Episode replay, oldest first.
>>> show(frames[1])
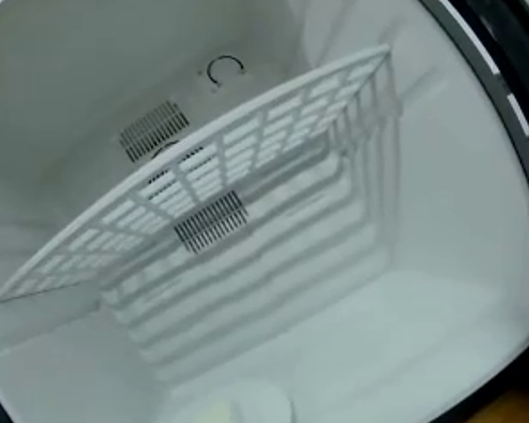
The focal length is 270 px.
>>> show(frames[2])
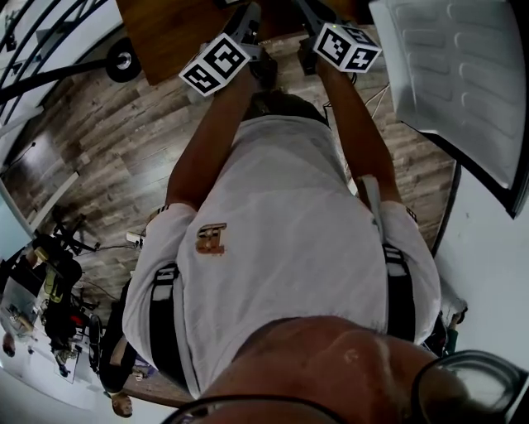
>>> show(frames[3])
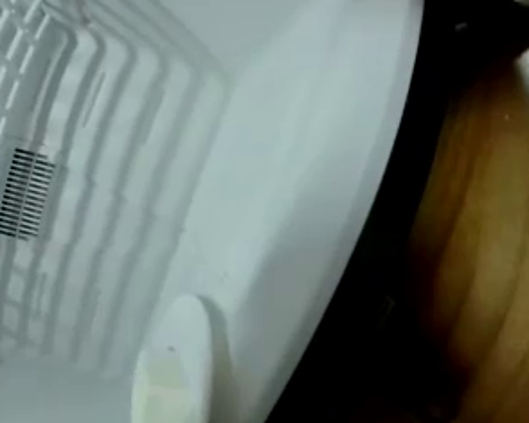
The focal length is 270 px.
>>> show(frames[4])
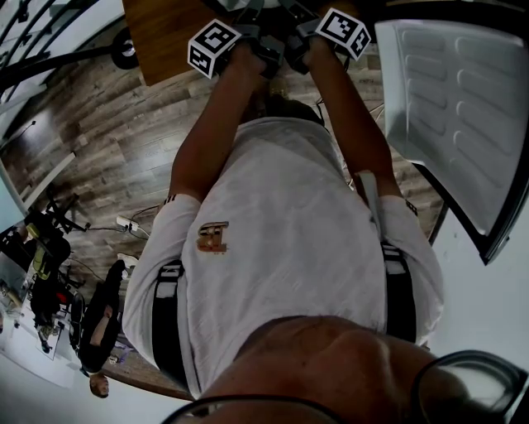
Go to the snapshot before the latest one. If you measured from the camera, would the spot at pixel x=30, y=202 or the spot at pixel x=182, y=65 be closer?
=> the spot at pixel x=30, y=202
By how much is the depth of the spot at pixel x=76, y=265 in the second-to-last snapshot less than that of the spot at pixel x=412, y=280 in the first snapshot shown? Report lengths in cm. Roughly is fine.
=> 8 cm
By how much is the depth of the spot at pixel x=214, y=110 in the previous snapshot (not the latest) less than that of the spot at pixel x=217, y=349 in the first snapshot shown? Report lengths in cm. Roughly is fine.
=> 4 cm
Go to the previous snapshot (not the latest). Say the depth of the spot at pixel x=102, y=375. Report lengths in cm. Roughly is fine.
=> 21 cm
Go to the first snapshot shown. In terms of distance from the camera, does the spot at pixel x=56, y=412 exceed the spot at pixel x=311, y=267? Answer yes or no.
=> no
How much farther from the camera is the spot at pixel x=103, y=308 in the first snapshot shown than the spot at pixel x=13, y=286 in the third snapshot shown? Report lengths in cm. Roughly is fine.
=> 9 cm
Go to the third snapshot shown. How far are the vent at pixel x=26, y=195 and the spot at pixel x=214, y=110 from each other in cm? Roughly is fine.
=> 20 cm
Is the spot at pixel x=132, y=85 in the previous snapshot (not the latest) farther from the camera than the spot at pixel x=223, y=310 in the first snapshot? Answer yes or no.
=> no
